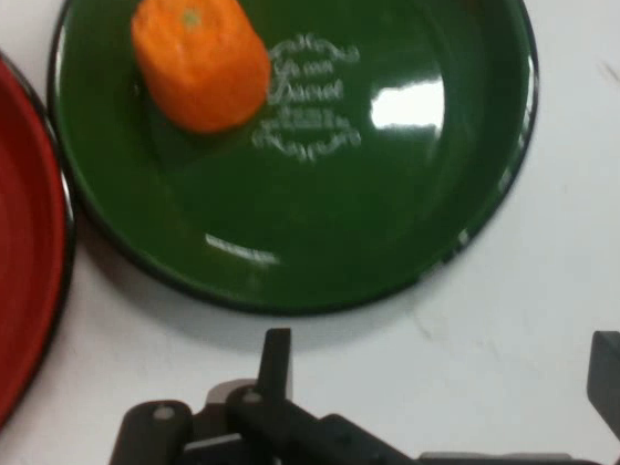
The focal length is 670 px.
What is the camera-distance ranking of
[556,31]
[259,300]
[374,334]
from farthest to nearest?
[556,31], [374,334], [259,300]

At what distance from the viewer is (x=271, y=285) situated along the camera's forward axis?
0.984 ft

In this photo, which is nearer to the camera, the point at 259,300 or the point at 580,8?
the point at 259,300

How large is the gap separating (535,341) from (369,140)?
0.406 feet

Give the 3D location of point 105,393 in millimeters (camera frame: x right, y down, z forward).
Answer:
(-93, 73, 309)

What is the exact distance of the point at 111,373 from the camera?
31.1 cm

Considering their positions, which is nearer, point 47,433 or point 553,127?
point 47,433

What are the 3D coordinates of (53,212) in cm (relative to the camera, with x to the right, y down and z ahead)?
(-10.9, -0.9, 28.9)

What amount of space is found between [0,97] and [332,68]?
15.5 cm

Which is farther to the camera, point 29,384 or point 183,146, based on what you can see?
point 183,146

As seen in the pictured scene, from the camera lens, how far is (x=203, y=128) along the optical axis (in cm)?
31.7

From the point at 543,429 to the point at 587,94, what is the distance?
0.545 ft

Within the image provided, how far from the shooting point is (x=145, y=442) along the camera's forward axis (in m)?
0.113

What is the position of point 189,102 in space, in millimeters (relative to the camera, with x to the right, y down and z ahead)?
(-53, -58, 298)

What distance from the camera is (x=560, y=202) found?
32.6 cm

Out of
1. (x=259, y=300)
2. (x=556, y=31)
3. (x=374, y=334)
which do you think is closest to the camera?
(x=259, y=300)

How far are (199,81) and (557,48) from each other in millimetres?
184

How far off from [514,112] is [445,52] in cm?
5.0

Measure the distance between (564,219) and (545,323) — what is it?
5.2cm

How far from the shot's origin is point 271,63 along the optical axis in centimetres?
33.5

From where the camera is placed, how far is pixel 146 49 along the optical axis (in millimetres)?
290

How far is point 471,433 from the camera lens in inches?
11.98

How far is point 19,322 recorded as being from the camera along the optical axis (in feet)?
1.013
